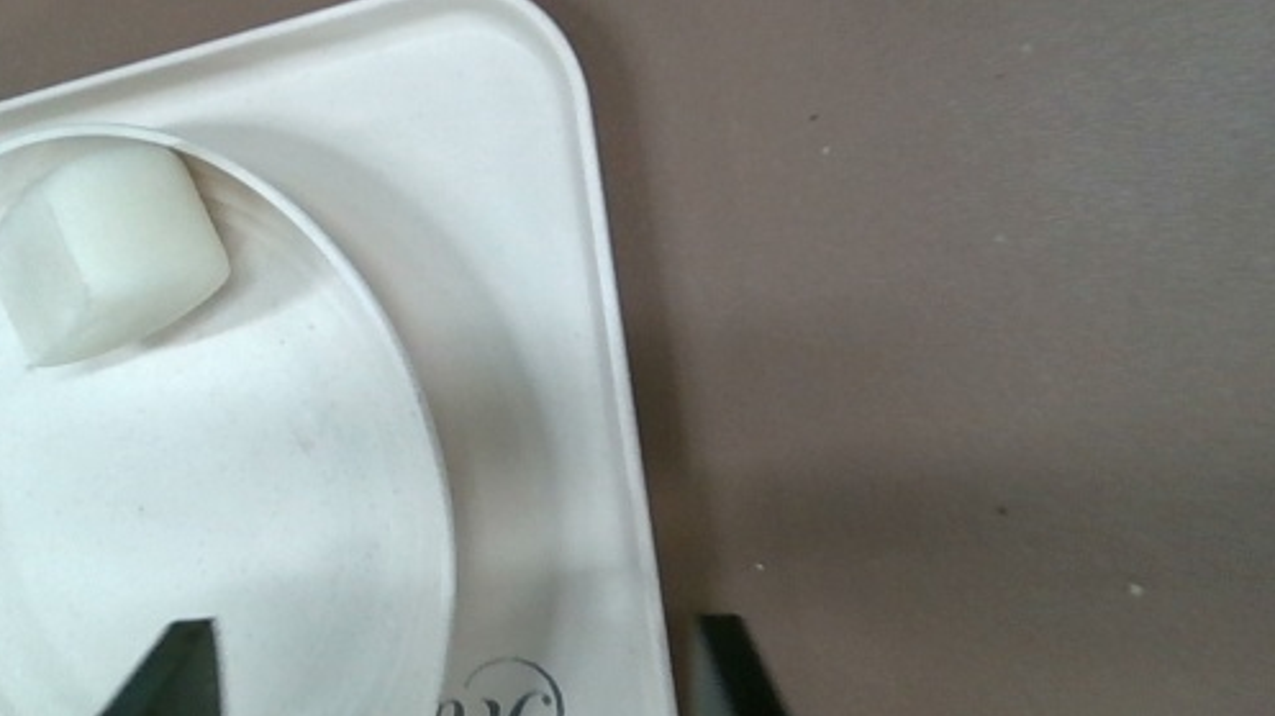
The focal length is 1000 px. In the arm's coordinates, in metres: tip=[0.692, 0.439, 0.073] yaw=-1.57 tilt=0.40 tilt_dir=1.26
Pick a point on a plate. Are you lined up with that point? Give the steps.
Plate: pixel (16, 522)
Going straight down, the gripper lands at: (577, 555)
Offset right in the image ≈ -0.167 m
Offset up in the image ≈ -0.005 m (measured parallel to the ground, though from here the point appears above the landing spot)
Image right, in the arm's axes = (cos(yaw), sin(yaw)) = (cos(-1.57), sin(-1.57)) = (0.001, -1.000)
Image up, in the arm's axes = (-sin(yaw), cos(yaw)) = (1.000, 0.001)
Move = offset right × image right + offset up × image up = -0.167 × (0.001, -1.000) + (-0.005) × (1.000, 0.001) = (-0.005, 0.167) m
New position = tip + move = (0.692, 0.439) + (-0.005, 0.167) = (0.687, 0.606) m
Length of the move = √((-0.005)² + 0.167²) = 0.167 m
Lined up (within 0.02 m)? 0.167 ≥ 0.02, so no
